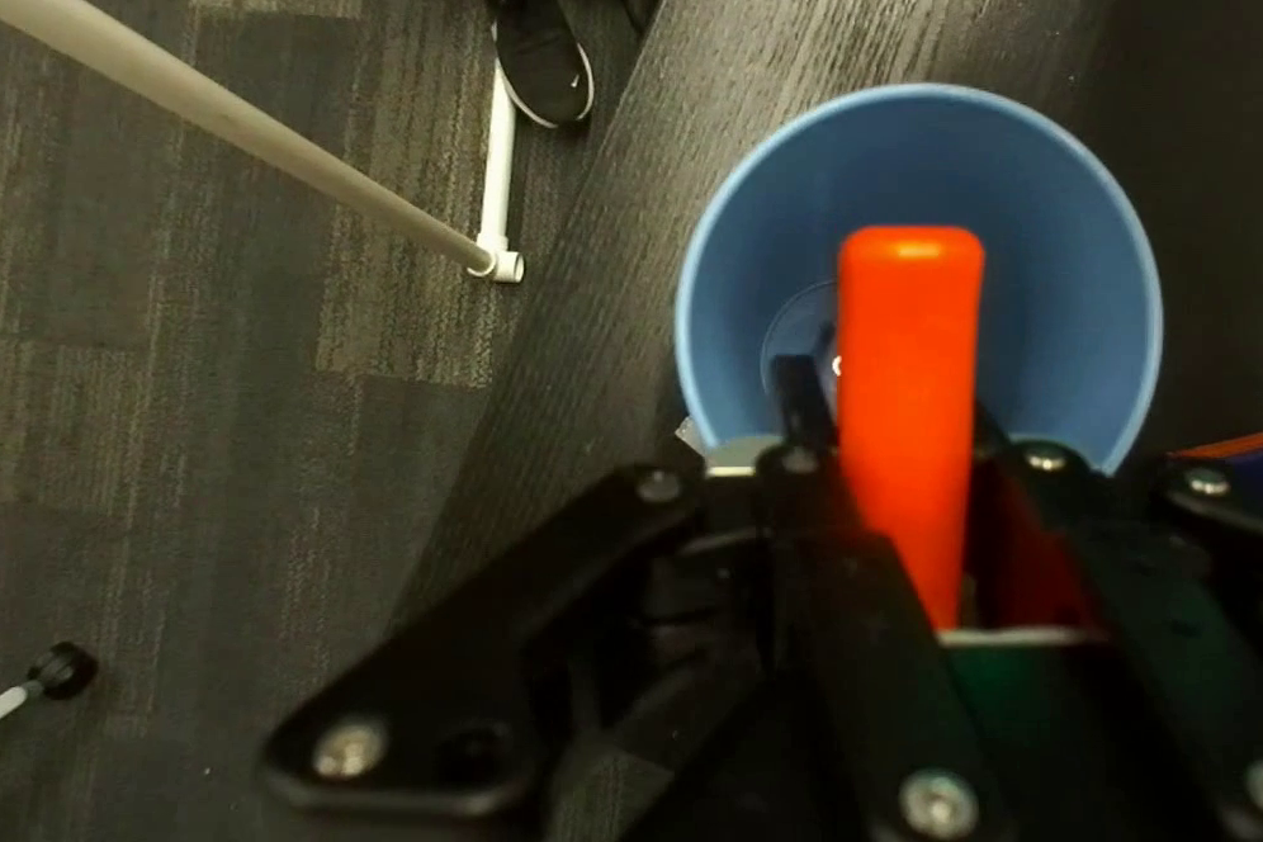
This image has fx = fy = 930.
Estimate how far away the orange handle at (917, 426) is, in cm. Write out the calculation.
True size ≈ 1.9 cm
Edges: (838, 421), (971, 430)
Size in pixels = √((971 − 838)² + (430 − 421)²) = 133 px
Depth = focal length × true size ÷ size in pixels = 930 × 1.9 ÷ 133 = 13.3 cm
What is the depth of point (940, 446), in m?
0.14
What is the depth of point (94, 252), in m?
1.41
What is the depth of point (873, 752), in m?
0.07
